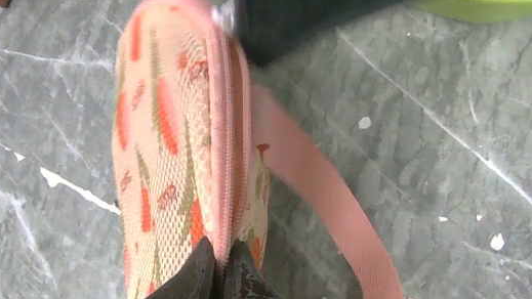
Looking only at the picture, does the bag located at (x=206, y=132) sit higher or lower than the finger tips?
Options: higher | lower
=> higher
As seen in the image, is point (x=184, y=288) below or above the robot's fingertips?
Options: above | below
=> below
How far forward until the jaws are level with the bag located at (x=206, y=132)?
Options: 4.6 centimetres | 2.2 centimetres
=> 2.2 centimetres
